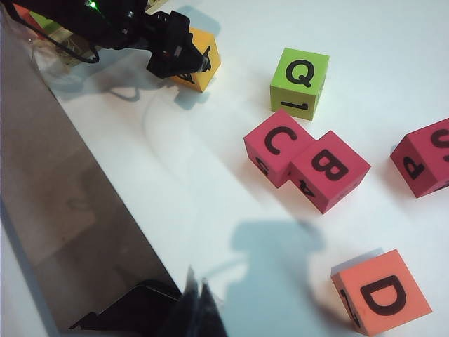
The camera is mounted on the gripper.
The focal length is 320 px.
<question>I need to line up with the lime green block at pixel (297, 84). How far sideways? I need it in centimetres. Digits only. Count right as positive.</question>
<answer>+7</answer>
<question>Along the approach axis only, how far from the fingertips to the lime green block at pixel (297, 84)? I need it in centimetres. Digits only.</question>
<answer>27</answer>
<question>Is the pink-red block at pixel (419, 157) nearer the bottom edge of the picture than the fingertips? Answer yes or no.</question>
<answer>no</answer>
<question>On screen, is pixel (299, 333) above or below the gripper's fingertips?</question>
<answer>below</answer>
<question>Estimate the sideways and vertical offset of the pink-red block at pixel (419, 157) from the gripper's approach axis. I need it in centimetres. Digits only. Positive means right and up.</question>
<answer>[+18, -6]</answer>
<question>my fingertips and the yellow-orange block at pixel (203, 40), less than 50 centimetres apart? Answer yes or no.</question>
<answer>yes</answer>
